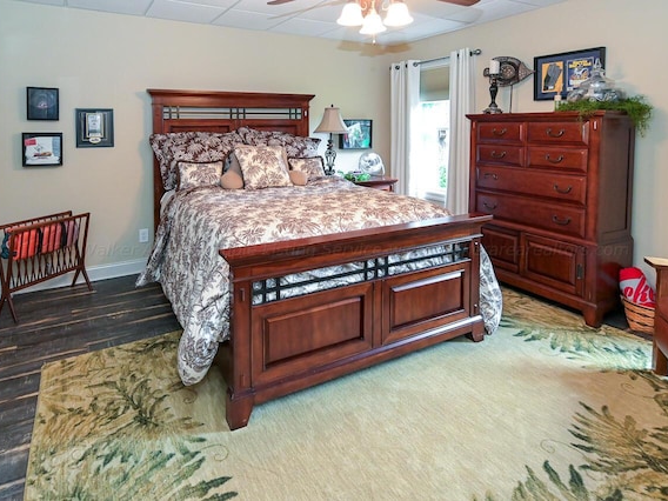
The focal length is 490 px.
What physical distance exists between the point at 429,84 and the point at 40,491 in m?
5.13

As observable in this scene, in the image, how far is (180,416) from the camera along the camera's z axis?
238 centimetres

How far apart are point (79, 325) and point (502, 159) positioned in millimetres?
3509

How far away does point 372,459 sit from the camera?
208cm

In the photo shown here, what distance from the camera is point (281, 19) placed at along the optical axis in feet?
14.8

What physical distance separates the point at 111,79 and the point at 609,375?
4.41 metres

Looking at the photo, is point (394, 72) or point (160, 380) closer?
point (160, 380)

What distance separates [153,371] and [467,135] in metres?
3.77

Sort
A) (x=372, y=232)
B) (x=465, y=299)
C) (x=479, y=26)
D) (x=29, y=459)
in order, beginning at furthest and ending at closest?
(x=479, y=26) → (x=465, y=299) → (x=372, y=232) → (x=29, y=459)

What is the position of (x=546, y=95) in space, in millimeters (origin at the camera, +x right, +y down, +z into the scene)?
(1837, -1339, 4299)

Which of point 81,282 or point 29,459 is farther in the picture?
point 81,282

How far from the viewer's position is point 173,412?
7.92 feet

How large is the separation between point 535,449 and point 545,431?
0.55 feet

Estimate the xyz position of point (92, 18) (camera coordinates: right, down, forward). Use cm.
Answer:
(-205, -197, 413)

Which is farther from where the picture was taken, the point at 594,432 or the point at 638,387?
the point at 638,387

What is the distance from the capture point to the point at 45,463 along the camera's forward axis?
2.02 m

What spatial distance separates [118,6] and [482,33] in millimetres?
3325

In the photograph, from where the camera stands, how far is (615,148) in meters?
3.49

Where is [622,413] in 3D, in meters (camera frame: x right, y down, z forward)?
(1.40, 0.79, 2.41)

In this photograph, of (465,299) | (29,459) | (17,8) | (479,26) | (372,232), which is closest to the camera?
(29,459)

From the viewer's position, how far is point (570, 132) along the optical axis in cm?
349

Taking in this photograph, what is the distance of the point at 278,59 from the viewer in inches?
201

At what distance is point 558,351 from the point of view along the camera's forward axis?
10.2 feet
